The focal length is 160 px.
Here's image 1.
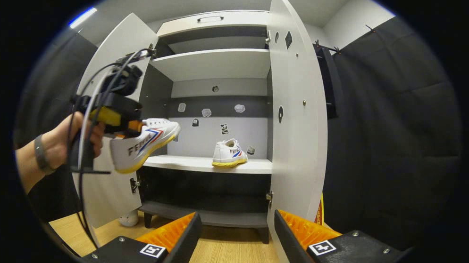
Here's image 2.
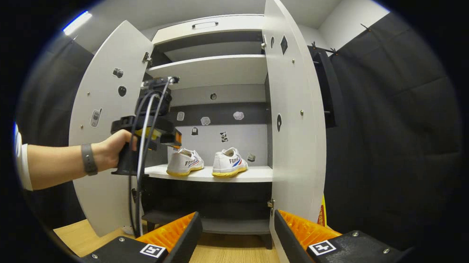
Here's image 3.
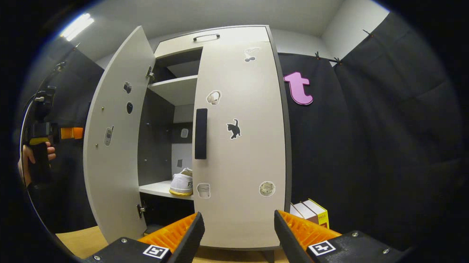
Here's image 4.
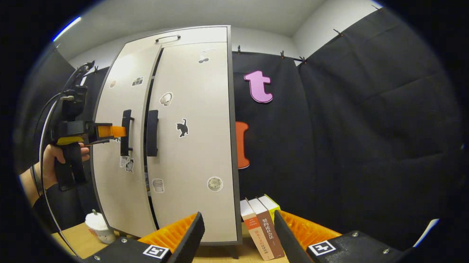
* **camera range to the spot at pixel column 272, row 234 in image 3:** 13 inches.
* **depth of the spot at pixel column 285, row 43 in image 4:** 66 inches.
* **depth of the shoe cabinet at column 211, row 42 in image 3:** 20 inches.
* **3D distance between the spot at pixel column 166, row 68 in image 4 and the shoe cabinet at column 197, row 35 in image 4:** 9 inches.
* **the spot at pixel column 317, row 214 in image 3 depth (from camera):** 14 inches.
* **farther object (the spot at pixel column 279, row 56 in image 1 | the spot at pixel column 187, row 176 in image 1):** The spot at pixel column 187, row 176 in image 1.
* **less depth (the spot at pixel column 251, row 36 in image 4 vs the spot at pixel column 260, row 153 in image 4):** The spot at pixel column 260, row 153 in image 4.
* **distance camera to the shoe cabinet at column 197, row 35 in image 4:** 20 inches.
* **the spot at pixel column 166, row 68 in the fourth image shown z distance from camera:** 18 inches.
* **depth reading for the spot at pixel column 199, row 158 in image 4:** 16 inches.
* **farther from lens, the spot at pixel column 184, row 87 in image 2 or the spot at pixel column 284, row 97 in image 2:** The spot at pixel column 184, row 87 in image 2.
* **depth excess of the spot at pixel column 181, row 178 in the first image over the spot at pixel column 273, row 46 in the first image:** 11 inches.
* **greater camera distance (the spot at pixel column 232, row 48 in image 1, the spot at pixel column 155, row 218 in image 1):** The spot at pixel column 232, row 48 in image 1.
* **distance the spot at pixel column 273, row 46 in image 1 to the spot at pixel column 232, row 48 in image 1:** 13 inches.
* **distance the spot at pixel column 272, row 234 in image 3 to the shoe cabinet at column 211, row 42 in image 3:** 32 inches.
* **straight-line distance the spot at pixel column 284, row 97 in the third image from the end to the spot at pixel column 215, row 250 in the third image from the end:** 23 inches.
